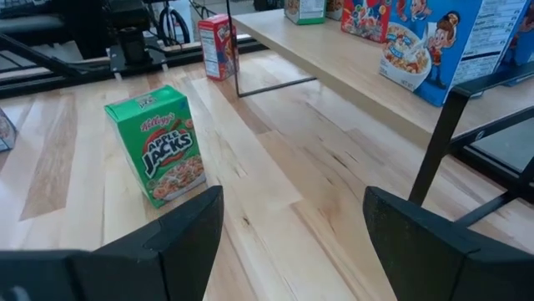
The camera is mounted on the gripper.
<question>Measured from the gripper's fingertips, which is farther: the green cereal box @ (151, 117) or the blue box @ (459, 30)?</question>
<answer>the green cereal box</answer>
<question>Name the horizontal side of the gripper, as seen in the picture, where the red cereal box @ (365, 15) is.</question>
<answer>right</answer>
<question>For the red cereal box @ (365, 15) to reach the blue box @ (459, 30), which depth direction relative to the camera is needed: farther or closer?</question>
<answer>closer</answer>
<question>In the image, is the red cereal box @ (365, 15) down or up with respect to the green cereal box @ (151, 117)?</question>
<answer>up</answer>
